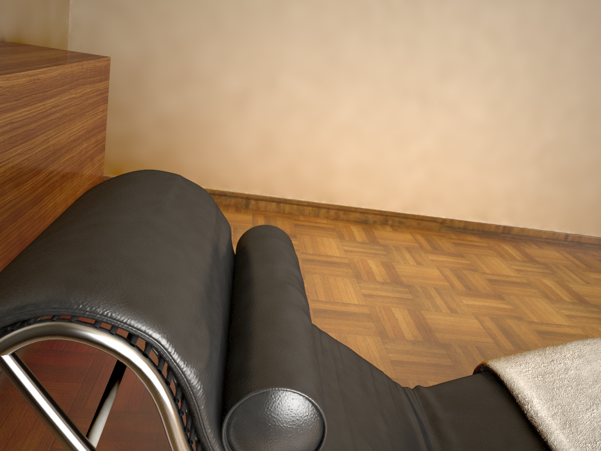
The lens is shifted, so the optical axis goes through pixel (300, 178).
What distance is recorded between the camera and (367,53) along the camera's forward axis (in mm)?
3186

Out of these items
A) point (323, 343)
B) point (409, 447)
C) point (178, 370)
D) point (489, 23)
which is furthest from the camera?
point (489, 23)

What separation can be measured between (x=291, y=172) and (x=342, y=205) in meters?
0.41

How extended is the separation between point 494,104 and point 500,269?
1.06 m

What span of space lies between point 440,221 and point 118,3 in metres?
2.45

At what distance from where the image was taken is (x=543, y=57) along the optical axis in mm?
3292

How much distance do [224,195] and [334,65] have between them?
108 centimetres

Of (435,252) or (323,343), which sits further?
(435,252)

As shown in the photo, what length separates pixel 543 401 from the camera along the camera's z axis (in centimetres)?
113

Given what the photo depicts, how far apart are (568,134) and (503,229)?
766mm

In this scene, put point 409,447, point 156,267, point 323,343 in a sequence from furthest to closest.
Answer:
point 323,343
point 409,447
point 156,267

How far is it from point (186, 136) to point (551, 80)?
236 cm

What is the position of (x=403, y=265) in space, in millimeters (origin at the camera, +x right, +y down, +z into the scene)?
(569, 480, 2866)

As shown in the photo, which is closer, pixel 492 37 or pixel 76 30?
pixel 76 30

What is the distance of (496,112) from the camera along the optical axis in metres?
3.36

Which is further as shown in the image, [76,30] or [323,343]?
[76,30]

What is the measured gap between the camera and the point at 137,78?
3103 mm

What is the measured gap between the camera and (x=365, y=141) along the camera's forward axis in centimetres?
334

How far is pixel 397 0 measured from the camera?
312cm

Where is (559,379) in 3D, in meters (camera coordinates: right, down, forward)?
(0.59, 0.46, 1.19)

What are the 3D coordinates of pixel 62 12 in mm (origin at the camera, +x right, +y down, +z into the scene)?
(-1314, -917, 2863)

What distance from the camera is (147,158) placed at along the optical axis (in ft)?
10.6

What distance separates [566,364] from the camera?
122cm
